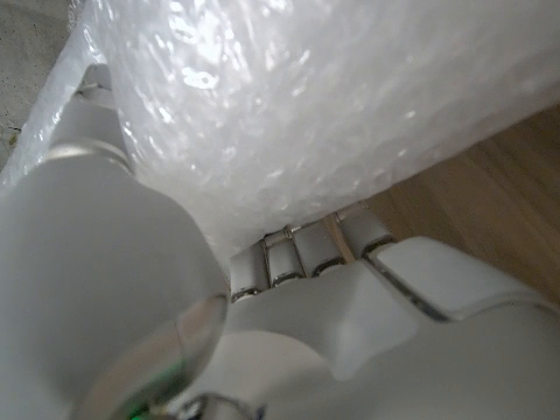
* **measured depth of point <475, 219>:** 0.181 meters
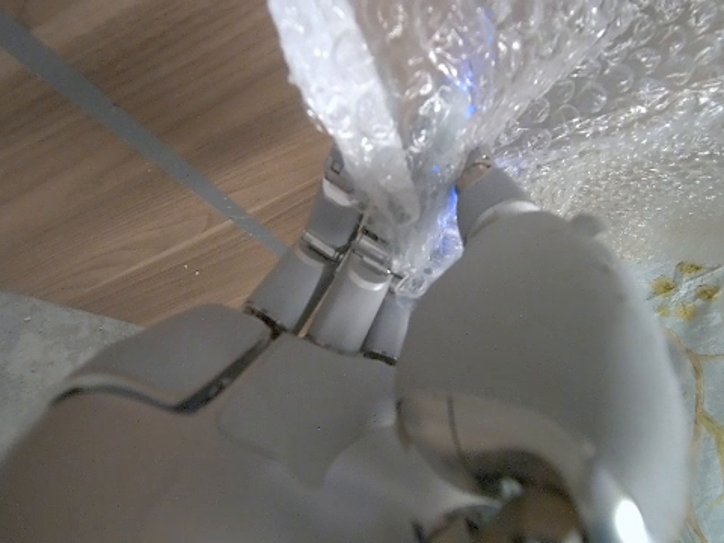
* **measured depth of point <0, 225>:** 0.304 meters
